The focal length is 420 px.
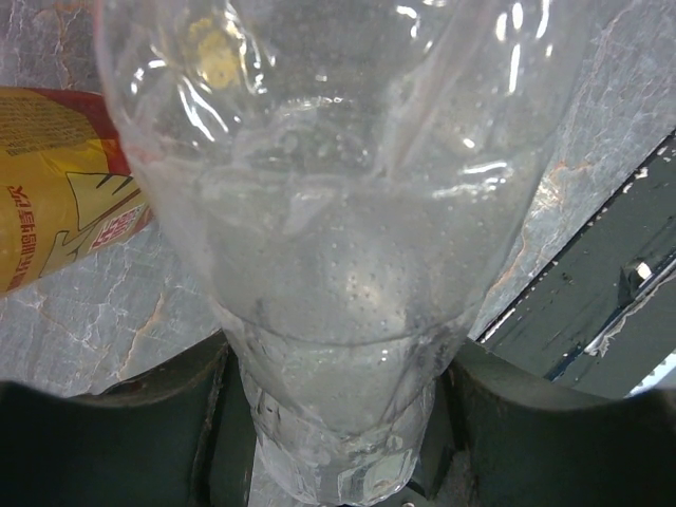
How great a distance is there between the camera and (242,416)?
0.11 meters

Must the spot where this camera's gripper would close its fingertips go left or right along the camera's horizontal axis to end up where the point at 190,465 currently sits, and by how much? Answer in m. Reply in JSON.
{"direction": "left", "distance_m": 0.026}

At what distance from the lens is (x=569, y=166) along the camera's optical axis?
0.25m

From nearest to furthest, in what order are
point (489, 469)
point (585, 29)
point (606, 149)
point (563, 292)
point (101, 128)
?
point (489, 469) < point (101, 128) < point (585, 29) < point (606, 149) < point (563, 292)

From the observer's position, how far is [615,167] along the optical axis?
0.25 m

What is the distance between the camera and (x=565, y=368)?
0.936ft

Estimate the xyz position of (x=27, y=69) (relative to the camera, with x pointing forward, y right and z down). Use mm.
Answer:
(220, -170, -100)

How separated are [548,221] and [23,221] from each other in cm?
26.2

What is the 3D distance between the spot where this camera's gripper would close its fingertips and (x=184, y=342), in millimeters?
162

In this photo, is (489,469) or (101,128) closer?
(489,469)

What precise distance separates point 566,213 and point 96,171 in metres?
0.26

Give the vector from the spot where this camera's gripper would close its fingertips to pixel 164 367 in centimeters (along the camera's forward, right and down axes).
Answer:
(-6.1, -3.7, 0.5)

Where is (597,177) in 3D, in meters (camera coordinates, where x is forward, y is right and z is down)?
(0.253, 0.156, -0.047)

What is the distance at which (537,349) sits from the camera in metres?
0.28

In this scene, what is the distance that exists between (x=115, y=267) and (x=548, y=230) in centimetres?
27.1

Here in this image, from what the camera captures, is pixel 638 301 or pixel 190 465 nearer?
pixel 190 465

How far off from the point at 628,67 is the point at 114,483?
0.30 metres

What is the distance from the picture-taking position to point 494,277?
26.8cm

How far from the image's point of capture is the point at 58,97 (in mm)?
168

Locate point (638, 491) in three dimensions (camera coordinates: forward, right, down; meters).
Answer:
(0.038, 0.027, 0.022)

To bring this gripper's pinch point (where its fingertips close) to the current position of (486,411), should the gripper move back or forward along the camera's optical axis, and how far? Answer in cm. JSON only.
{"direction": "back", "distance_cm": 8.2}

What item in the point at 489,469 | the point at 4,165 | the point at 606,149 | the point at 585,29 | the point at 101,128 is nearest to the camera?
the point at 489,469

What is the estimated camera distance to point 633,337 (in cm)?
28.1

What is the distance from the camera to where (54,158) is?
0.13m

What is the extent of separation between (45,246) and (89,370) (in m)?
0.18

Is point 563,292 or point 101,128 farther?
point 563,292

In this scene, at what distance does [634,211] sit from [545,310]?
0.270 ft
